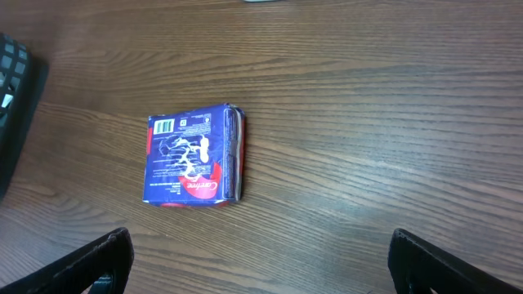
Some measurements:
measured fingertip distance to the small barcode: 11.3 in
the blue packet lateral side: left
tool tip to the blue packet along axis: 8.9 in
